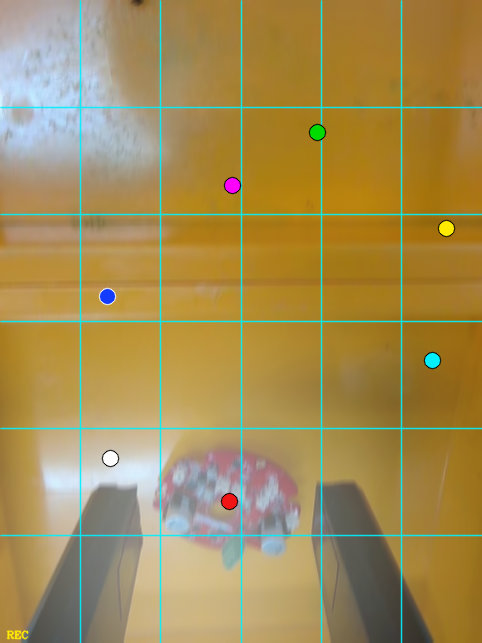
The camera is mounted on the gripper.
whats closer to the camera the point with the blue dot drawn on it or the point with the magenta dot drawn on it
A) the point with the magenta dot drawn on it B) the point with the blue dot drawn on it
B
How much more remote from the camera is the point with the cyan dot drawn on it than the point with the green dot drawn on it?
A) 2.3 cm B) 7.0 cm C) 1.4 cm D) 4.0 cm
D
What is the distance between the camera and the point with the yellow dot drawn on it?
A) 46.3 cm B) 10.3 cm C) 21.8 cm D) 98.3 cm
C
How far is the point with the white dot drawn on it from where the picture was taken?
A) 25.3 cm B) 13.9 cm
A
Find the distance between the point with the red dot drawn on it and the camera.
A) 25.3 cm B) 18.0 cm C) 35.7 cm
A
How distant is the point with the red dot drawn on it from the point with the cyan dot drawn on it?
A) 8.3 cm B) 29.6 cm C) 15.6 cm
C
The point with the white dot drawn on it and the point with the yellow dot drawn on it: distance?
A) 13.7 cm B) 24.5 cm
B
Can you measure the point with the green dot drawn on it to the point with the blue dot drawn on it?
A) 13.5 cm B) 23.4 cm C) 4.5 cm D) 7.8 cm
A
